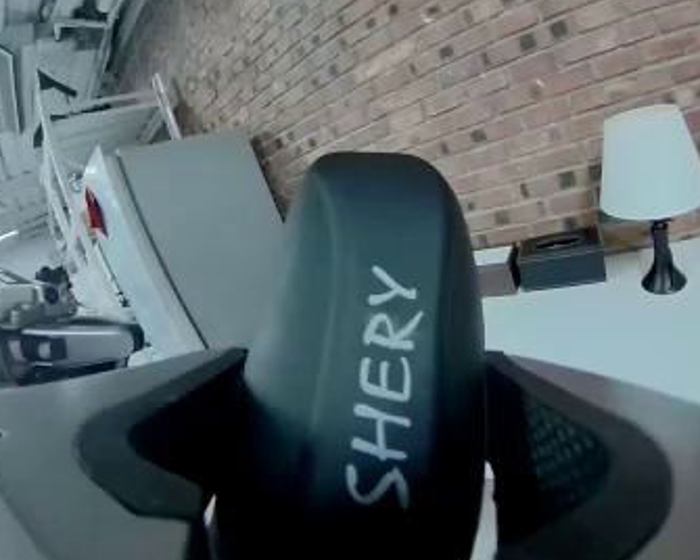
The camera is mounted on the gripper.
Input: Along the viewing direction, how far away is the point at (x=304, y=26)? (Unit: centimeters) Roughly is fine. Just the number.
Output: 82
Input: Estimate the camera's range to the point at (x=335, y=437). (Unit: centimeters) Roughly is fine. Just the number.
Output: 8
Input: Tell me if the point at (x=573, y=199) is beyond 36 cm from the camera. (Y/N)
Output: Y.
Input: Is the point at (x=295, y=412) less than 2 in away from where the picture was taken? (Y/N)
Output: N.
